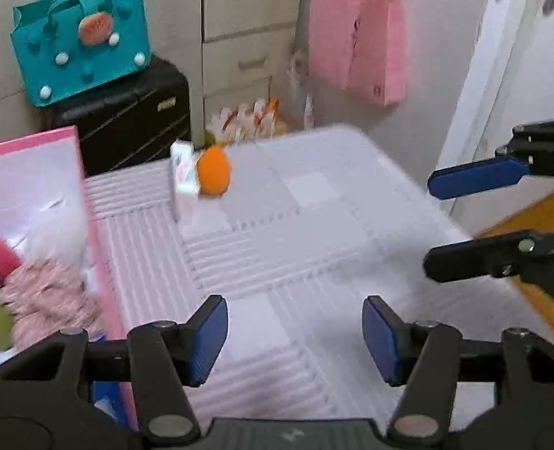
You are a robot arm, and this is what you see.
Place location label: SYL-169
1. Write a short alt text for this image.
A gripper's view of a pale surface with a small orange item, a white item and a pink-rimmed container.
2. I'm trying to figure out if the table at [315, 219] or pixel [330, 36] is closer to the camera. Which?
The table at [315, 219]
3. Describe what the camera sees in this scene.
A pale, mostly empty surface fills the middle of the view, with a small white item and a rounded orange item near its far side. A pink-rimmed container holding assorted things is on the left, and a teal item sits on something black behind it. Dark gripper parts show along the bottom and right edges, and something pink hangs in the background.
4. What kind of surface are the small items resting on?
A pale, smooth tabletop
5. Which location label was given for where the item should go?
SYL-169
